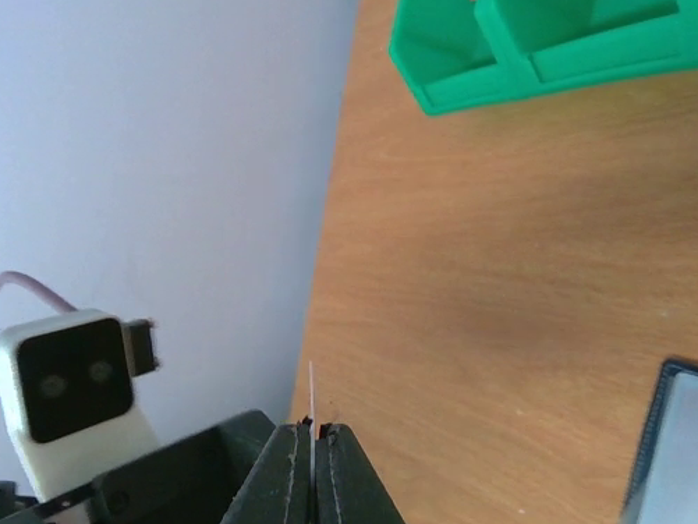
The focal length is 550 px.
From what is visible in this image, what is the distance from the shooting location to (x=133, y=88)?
2.150ft

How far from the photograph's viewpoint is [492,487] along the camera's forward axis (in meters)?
0.378

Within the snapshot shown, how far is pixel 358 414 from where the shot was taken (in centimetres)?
54.3

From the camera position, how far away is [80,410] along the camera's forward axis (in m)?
0.201

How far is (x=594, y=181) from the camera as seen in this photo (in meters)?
0.348

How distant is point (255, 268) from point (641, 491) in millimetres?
542

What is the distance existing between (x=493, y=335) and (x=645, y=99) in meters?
0.178

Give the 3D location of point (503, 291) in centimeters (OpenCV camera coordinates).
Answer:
(11.0, 2.1, 40.0)

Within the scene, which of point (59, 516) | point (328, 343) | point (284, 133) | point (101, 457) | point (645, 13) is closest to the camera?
point (59, 516)

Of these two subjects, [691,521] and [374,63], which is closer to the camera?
[691,521]

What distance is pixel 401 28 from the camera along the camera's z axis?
0.444 meters

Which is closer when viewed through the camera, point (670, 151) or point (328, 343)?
point (670, 151)

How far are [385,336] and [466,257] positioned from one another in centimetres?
12.6

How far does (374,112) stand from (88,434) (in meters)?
0.499

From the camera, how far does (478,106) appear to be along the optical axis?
41.6 centimetres

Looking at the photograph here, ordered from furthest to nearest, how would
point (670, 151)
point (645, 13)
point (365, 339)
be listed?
point (365, 339), point (645, 13), point (670, 151)

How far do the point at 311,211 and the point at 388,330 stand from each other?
0.298 m

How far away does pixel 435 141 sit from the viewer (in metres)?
0.507

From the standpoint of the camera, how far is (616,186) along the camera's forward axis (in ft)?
1.096

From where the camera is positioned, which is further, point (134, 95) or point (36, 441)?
point (134, 95)

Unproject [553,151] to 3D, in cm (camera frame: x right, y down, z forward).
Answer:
(13.8, -7.5, 38.1)

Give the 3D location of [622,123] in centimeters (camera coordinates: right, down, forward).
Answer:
(16.3, -8.3, 33.8)

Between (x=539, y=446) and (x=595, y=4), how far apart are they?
0.285 m
